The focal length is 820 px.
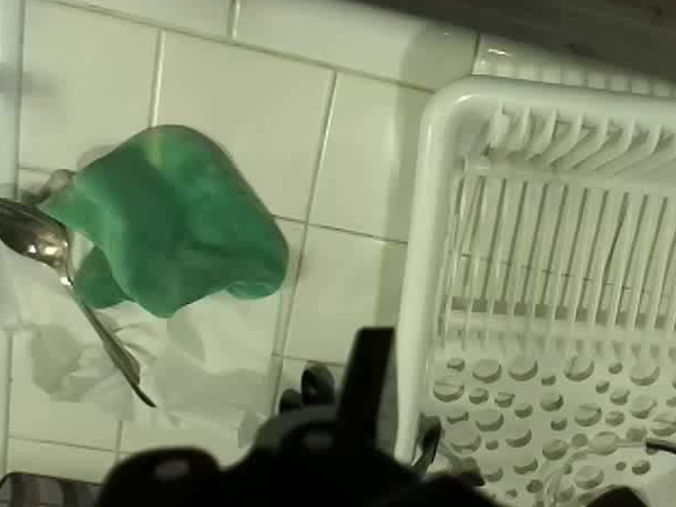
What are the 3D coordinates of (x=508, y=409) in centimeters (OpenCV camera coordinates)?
(13.4, 12.4, 63.7)

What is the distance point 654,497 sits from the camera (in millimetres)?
648

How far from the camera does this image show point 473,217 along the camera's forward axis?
1.889 feet

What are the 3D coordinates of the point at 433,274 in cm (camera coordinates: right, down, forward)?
(5.7, 1.2, 48.3)

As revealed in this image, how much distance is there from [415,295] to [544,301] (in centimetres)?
15.7

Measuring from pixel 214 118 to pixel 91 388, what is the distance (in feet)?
0.737

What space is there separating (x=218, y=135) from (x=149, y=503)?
487mm

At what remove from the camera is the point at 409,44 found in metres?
0.538

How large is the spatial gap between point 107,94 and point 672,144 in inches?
14.26

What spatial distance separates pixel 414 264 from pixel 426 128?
81mm

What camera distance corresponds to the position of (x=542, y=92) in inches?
17.01

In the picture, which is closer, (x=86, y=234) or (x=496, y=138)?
(x=496, y=138)

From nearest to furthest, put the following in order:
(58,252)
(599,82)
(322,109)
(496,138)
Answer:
(496,138)
(599,82)
(322,109)
(58,252)

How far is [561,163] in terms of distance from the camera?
521mm

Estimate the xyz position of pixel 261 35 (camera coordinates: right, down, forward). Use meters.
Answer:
(-0.047, -0.140, 0.542)

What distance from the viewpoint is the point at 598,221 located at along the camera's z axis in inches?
22.64

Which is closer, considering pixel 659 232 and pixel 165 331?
pixel 659 232

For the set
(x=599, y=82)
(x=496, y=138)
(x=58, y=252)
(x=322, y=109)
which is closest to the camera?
(x=496, y=138)

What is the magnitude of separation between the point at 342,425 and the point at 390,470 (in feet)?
0.049

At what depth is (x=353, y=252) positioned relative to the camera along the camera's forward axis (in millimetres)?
604

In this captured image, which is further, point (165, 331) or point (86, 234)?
point (165, 331)

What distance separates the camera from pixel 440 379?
0.629 m

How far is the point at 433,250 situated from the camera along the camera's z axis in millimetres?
474
